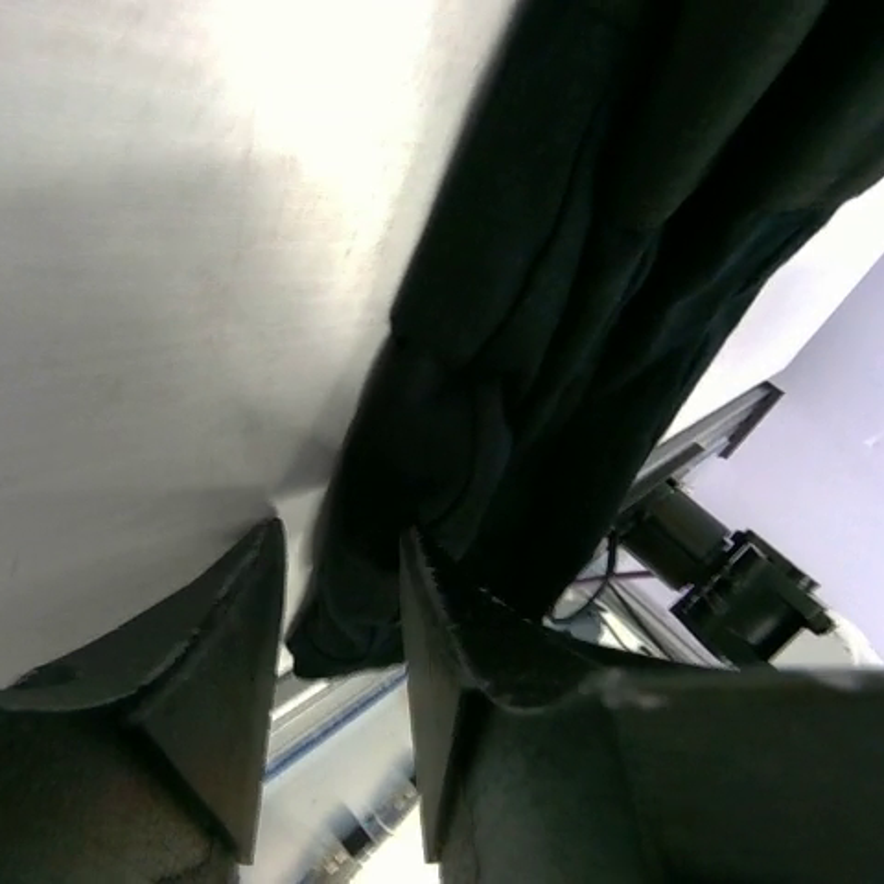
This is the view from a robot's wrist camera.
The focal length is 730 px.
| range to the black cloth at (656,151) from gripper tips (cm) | 9 |
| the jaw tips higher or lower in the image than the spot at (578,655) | higher |
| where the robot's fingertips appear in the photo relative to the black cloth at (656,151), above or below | below |
